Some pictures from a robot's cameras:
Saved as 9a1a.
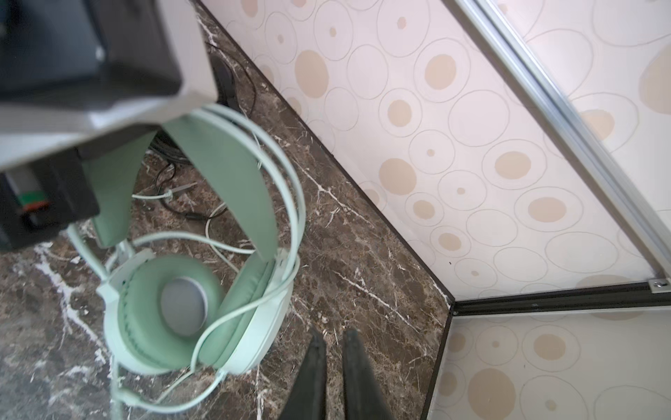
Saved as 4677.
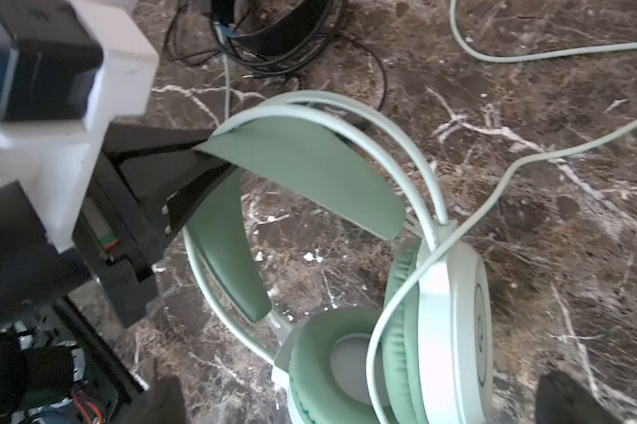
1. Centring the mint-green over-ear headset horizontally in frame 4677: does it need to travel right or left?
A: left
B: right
A
